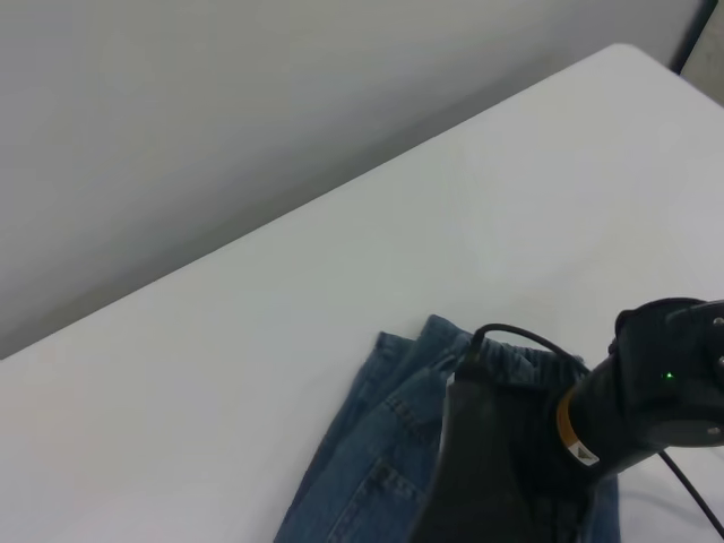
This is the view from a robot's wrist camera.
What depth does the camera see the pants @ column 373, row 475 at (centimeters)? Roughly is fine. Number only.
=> 56
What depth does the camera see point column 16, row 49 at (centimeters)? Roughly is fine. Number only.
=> 50
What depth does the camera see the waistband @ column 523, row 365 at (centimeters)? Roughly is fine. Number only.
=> 61
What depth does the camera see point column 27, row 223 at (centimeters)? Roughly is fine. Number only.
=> 62
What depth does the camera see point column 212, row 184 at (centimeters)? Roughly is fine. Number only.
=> 73
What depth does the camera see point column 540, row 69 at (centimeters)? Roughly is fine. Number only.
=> 96
